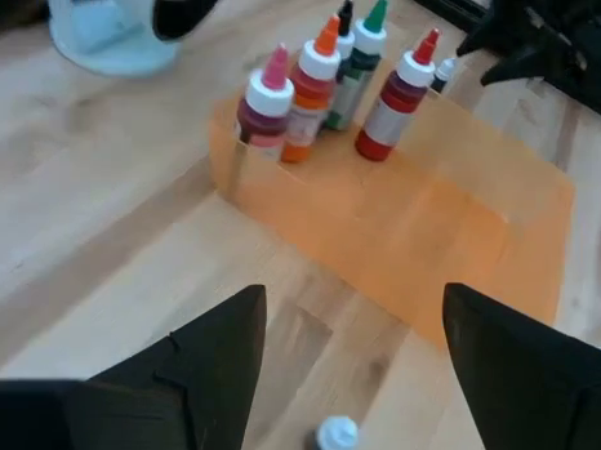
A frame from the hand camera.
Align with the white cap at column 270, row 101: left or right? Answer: left
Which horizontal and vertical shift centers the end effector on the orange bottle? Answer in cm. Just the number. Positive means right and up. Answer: -1.1, +6.7
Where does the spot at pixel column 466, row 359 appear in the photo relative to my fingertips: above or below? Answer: below
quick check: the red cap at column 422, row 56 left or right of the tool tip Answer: right
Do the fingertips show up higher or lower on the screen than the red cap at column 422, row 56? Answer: lower
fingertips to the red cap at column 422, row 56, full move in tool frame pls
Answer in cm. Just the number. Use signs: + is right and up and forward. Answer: +6.6, +7.3, +24.4
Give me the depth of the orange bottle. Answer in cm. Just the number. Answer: 28.0
